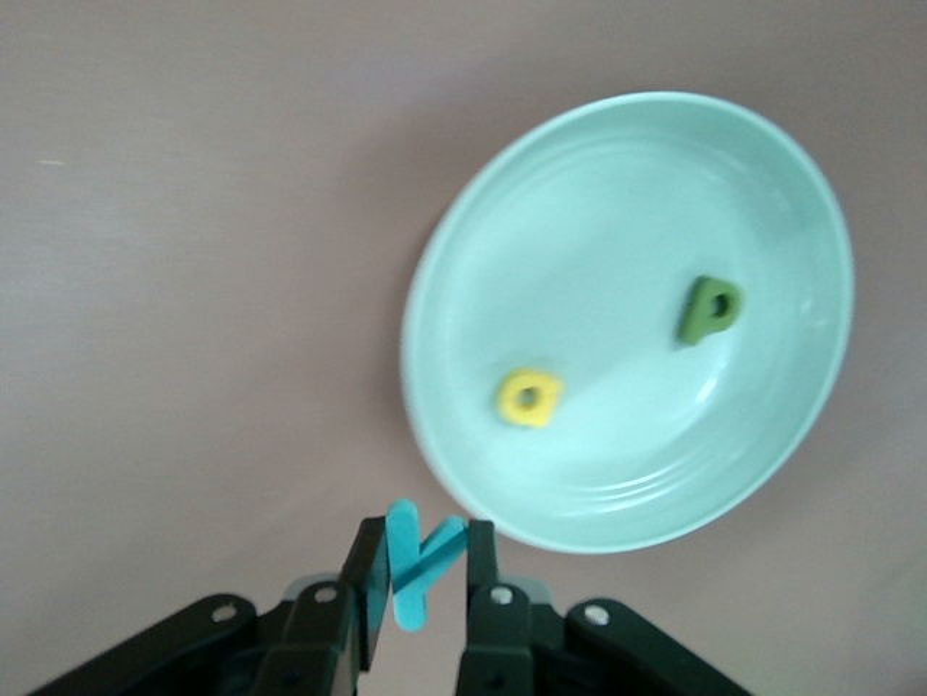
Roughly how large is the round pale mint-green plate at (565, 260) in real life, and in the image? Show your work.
Real size ≈ 19.9 cm
Edges: (626, 96), (626, 548)
Size in pixels = 548 − 96 = 452 px
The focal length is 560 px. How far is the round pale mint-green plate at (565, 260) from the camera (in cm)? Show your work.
Depth = focal length × real size ÷ size in pixels = 560 × 19.9 ÷ 452 = 24.7 cm
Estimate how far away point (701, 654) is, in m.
0.331
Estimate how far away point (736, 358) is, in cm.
26.7
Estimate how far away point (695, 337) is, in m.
0.254
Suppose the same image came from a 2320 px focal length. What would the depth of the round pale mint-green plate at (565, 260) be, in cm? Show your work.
Depth = focal length × real size ÷ size in pixels = 2320 × 19.9 ÷ 452 = 102.1 cm
